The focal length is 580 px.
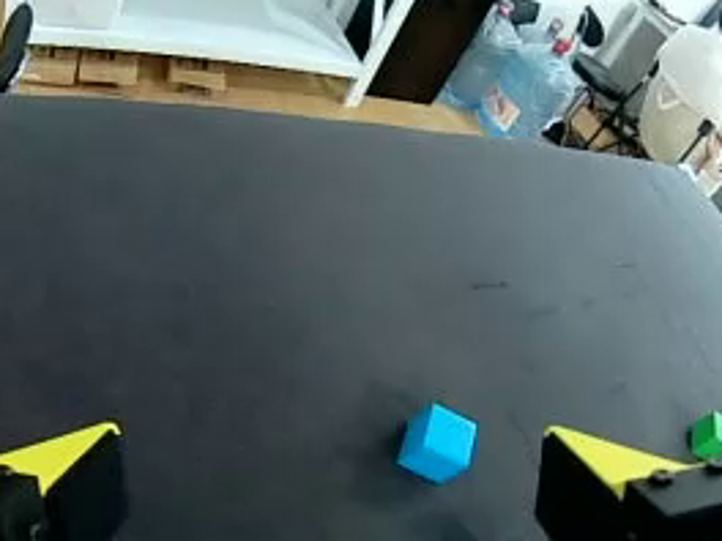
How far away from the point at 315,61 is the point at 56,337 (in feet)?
5.332

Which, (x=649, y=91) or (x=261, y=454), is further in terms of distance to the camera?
(x=649, y=91)

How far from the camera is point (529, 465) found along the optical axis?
0.356 m

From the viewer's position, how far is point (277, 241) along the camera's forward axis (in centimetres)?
38.1

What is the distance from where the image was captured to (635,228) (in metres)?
0.638

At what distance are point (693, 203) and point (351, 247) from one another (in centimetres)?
66.3

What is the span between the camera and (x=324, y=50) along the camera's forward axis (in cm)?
177.6

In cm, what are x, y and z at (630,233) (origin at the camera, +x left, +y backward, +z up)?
(-31.6, -62.4, 3.9)

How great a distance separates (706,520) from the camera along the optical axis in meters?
0.066

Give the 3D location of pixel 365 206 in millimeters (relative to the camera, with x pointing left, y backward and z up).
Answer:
(-3, -443, 49)

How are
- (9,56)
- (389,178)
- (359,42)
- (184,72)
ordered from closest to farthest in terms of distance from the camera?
(389,178) → (9,56) → (184,72) → (359,42)

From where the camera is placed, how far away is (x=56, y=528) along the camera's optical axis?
7.9 centimetres

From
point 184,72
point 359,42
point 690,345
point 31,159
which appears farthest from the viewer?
point 359,42

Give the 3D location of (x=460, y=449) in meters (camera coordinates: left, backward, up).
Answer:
(-0.056, -0.307, -0.100)

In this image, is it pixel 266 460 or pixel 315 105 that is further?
pixel 315 105

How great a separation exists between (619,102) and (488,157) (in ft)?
6.641

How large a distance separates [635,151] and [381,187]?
2087 mm

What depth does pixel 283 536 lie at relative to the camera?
10.37 inches

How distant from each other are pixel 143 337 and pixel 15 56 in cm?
56.7

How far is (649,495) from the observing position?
7.4cm

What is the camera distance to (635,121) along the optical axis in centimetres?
216.7

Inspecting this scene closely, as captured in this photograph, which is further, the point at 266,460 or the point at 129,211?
the point at 129,211

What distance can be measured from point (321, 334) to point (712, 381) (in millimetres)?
435
